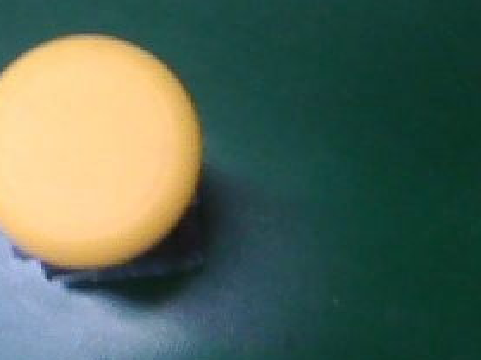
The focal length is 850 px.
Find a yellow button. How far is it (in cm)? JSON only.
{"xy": [85, 133], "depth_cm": 14.0}
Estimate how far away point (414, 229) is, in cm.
20.4
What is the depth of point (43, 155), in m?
0.139
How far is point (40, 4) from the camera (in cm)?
21.9
